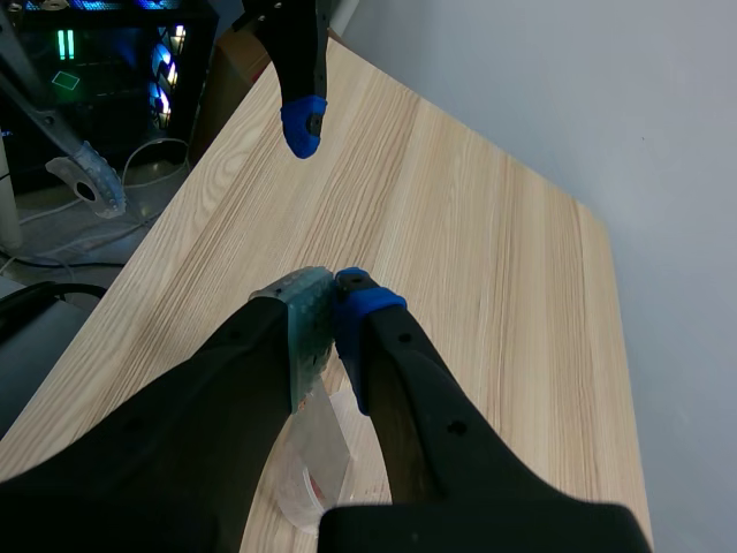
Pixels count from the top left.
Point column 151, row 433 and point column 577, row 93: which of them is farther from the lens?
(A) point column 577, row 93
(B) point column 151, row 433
A

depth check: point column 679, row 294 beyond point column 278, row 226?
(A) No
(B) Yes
B

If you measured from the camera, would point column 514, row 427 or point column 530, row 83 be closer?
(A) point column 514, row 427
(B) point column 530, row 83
A

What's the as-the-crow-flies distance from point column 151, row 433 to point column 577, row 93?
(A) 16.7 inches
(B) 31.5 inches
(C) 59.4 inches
B

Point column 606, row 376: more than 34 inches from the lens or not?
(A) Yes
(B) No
B

